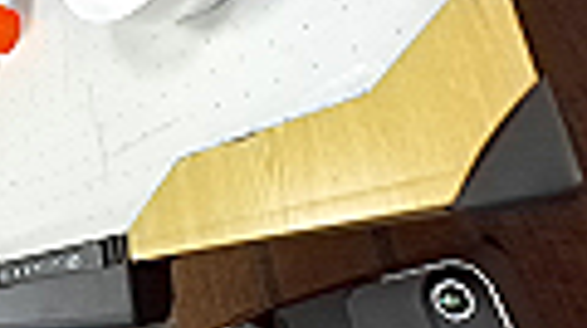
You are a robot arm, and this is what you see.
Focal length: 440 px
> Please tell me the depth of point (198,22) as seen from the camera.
32 centimetres
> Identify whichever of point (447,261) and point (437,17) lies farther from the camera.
point (447,261)
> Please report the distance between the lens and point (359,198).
23 centimetres
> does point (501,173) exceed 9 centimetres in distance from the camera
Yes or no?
yes
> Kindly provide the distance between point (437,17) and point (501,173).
8 centimetres
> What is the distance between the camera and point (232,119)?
30 centimetres
